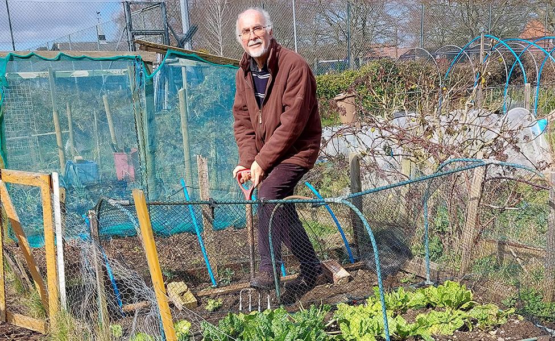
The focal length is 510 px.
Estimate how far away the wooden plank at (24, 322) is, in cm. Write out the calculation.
Endpoints: (6, 316), (47, 328)
Actual size ≈ 27.8 cm
Size in pixels = √((47 − 6)² + (328 − 316)²) = 43 px
Distance = focal length × actual size ÷ size in pixels = 510 × 27.8 ÷ 43 = 329.7 cm
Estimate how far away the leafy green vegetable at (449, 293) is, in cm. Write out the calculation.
Endpoints: (424, 293), (473, 293)
Actual size ≈ 33.5 cm
Size in pixels = 473 − 424 = 49 px
Distance = focal length × actual size ÷ size in pixels = 510 × 33.5 ÷ 49 = 348.7 cm
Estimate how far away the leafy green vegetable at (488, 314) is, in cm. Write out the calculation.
Endpoints: (468, 314), (514, 310)
Actual size ≈ 30.5 cm
Size in pixels = √((514 − 468)² + (314 − 310)²) = 46 px
Distance = focal length × actual size ÷ size in pixels = 510 × 30.5 ÷ 46 = 338.2 cm
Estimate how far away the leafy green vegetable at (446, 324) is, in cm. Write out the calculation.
Endpoints: (416, 319), (468, 316)
Actual size ≈ 33.6 cm
Size in pixels = √((468 − 416)² + (319 − 316)²) = 52 px
Distance = focal length × actual size ÷ size in pixels = 510 × 33.6 ÷ 52 = 329.5 cm
